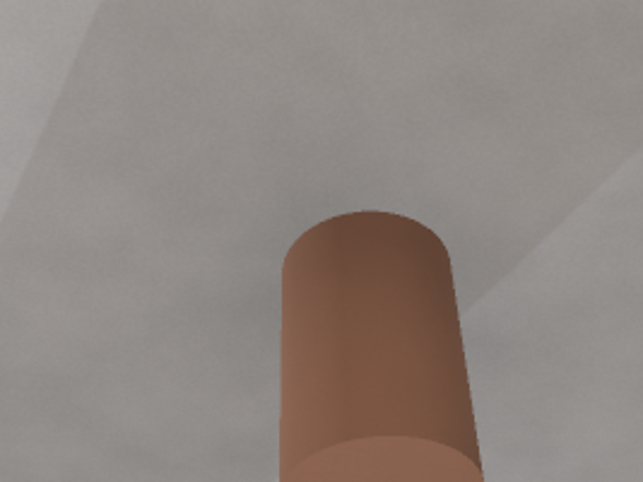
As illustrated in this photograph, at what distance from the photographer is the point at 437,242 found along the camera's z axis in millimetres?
229

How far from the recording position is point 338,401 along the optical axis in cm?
19.1

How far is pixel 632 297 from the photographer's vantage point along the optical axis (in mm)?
246

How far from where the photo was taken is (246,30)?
19.4 cm

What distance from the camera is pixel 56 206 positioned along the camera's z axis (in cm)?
22.3

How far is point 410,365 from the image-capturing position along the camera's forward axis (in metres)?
0.196

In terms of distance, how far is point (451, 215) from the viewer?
0.227 meters

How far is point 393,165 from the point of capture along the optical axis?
21.7 centimetres
